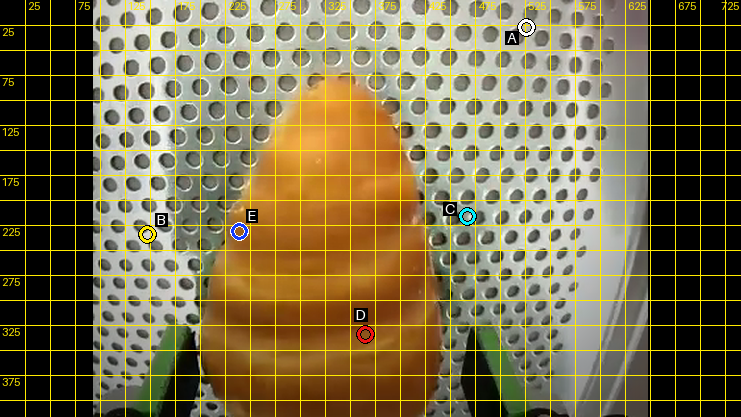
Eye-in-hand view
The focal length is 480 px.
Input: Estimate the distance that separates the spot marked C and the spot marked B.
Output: ~101 millimetres
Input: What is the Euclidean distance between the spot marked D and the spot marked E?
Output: ~40 millimetres
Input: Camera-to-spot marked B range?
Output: ~139 millimetres
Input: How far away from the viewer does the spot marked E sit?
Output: ~116 millimetres
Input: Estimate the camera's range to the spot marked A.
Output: ~126 millimetres
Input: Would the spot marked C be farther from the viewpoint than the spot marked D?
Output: yes
